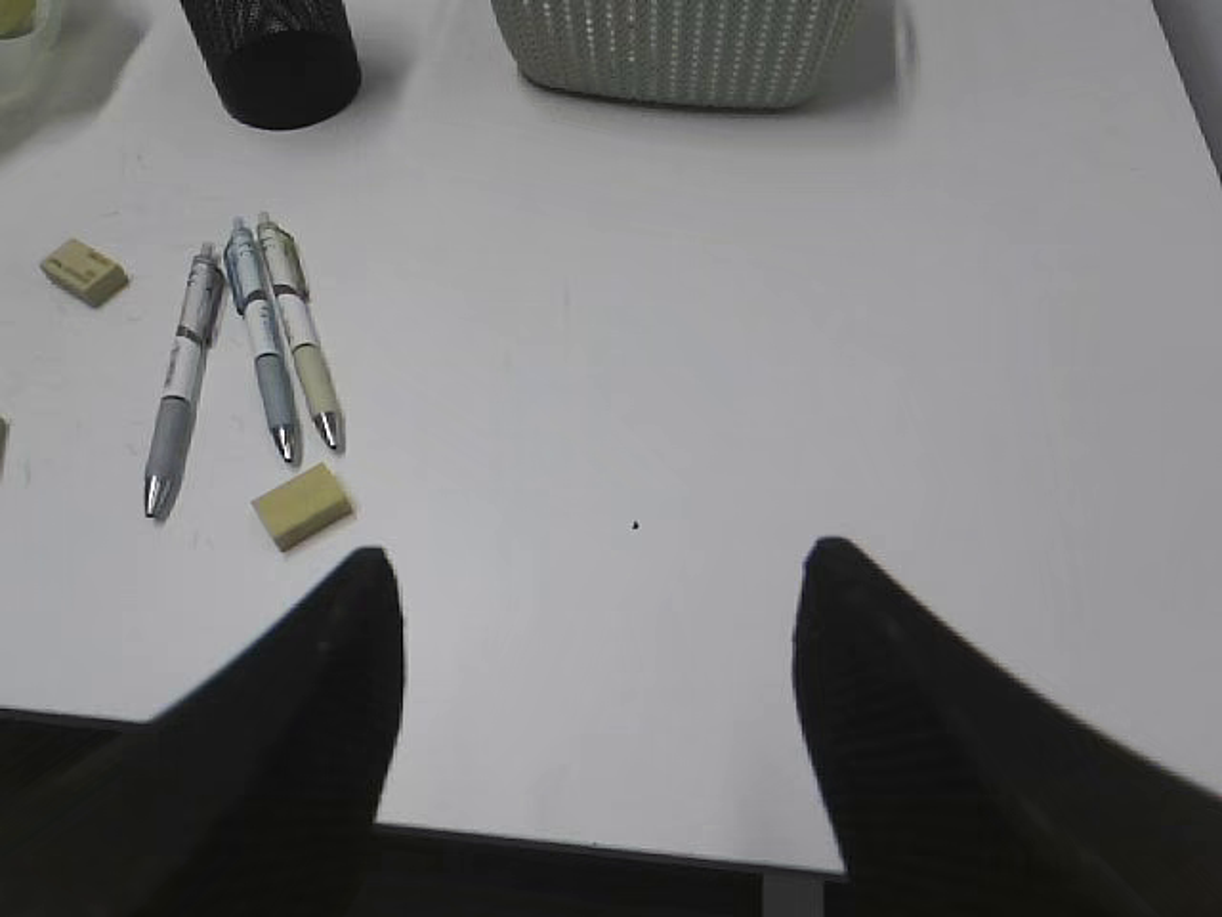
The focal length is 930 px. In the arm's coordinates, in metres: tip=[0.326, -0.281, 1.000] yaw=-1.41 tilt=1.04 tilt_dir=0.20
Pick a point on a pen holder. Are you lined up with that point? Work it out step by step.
Pen holder: pixel (281, 58)
Where the gripper would land if it went straight down: (640, 893)
Offset right in the image ≈ -0.157 m
Offset up in the image ≈ 0.355 m
Image right, in the arm's axes = (cos(yaw), sin(yaw)) = (cos(-1.41), sin(-1.41)) = (0.160, -0.987)
Image up, in the arm's axes = (-sin(yaw), cos(yaw)) = (0.987, 0.160)
Move = offset right · image right + offset up · image up = -0.157 · (0.160, -0.987) + 0.355 · (0.987, 0.160) = (0.325, 0.212) m
Target = tip + move = (0.326, -0.281) + (0.325, 0.212) = (0.651, -0.069) m
Distance to move = √(0.325² + 0.212²) = 0.388 m
Lined up (within 0.02 m)? 0.388 ≥ 0.02, so no
